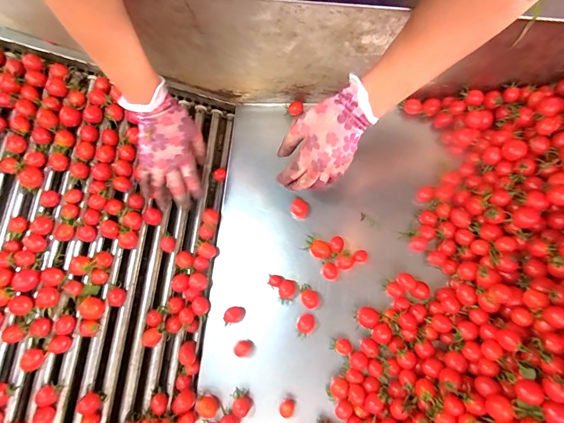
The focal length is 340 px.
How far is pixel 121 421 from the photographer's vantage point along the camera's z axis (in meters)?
0.526

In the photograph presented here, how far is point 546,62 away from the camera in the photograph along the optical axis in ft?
1.534

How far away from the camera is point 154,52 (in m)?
0.555

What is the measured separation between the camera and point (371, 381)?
1.636 ft

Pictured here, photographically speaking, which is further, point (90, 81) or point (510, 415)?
point (90, 81)

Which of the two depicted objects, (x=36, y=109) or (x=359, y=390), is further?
(x=36, y=109)

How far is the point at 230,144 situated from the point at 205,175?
0.077m

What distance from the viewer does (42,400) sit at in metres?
0.485

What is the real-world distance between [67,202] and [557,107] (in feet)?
2.451

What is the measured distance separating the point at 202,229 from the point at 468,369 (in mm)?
457

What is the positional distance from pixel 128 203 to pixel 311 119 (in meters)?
0.338

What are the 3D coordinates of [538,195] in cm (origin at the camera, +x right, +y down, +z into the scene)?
(35.3, -2.3, 47.0)

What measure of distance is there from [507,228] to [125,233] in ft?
1.927

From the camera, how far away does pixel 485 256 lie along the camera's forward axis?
1.631ft

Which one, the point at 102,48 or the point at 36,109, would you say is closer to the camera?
the point at 102,48

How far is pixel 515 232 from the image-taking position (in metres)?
0.492

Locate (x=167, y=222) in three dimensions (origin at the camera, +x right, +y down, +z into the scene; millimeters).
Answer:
(-203, 20, 606)

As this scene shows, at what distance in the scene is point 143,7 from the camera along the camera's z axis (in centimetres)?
45.8

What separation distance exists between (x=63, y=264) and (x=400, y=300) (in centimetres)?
53.2

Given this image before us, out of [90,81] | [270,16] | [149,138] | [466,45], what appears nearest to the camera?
[466,45]

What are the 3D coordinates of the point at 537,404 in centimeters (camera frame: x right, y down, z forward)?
(29.5, 22.4, 39.6)

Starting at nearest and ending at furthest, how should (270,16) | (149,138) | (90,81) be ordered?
(270,16)
(149,138)
(90,81)

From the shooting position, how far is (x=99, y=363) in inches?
20.92
